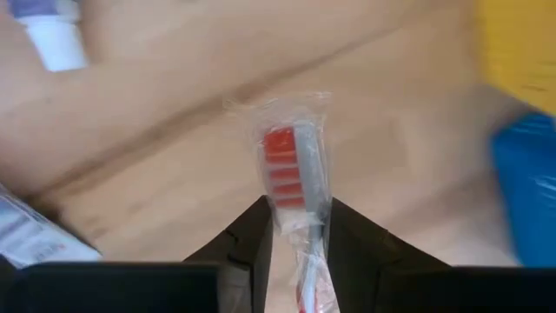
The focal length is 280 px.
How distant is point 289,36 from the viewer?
0.143 m

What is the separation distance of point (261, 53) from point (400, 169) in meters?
0.114

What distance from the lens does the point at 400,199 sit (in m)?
0.191

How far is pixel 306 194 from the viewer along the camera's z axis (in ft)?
0.335

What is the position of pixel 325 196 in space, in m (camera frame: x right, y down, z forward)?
(0.018, 0.014, 0.103)

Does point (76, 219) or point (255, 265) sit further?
point (76, 219)

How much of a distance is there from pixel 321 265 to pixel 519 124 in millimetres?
155

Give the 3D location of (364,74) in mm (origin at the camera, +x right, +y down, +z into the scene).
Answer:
(49, -47, 155)

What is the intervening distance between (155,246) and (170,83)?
106 mm

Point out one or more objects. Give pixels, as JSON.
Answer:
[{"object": "clear-wrapped toothbrush", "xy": [287, 165]}]

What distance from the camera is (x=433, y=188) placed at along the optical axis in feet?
0.627

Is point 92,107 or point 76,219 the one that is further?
point 76,219

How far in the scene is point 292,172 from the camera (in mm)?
100

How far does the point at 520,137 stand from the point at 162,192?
211 mm

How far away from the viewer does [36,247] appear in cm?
15.9

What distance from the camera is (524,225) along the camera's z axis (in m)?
0.183

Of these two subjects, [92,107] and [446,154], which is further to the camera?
[446,154]

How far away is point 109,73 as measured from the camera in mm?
139
